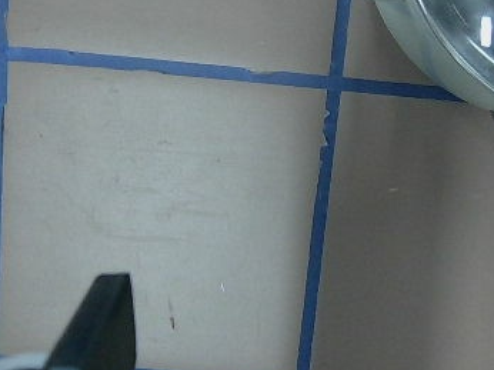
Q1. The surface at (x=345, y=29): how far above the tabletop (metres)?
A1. around 0.000 m

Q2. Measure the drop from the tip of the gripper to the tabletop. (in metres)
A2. around 0.320 m

